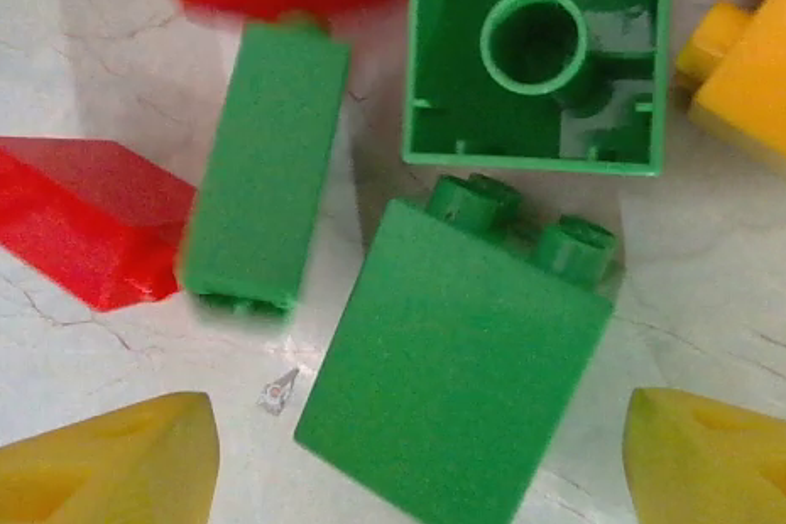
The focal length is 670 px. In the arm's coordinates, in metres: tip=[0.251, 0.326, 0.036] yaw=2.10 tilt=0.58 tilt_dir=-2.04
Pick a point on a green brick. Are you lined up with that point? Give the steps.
Green brick: at (448, 403)
Where the gripper would land: (418, 425)
Offset right in the picture ≈ 0.007 m
Offset up in the picture ≈ 0.005 m
Picture right, in the arm's axes = (cos(yaw), sin(yaw)) = (cos(2.10), sin(2.10)) = (-0.505, 0.863)
Picture up, in the arm's axes = (-sin(yaw), cos(yaw)) = (-0.863, -0.505)
Move = offset right · picture right + offset up · picture up = 0.007 · (-0.505, 0.863) + 0.005 · (-0.863, -0.505) = (-0.008, 0.004) m
New position = tip + move = (0.251, 0.326) + (-0.008, 0.004) = (0.243, 0.330) m
Length of the move = √((-0.008)² + 0.004²) = 0.009 m
Lined up (within 0.02 m)? 0.009 < 0.02, so yes
